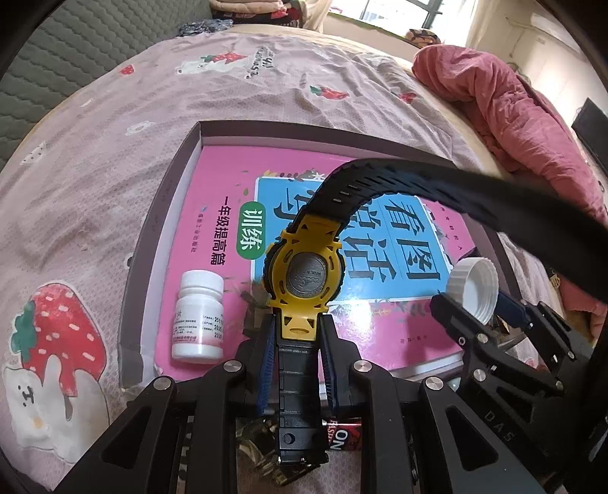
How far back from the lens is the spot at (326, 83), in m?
0.353 m
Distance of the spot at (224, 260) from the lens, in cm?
14.9 cm
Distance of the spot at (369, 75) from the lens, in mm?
457 mm
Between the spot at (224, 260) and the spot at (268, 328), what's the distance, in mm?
68 mm
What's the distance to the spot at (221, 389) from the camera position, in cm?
6.4 cm
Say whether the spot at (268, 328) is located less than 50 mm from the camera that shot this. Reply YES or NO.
NO
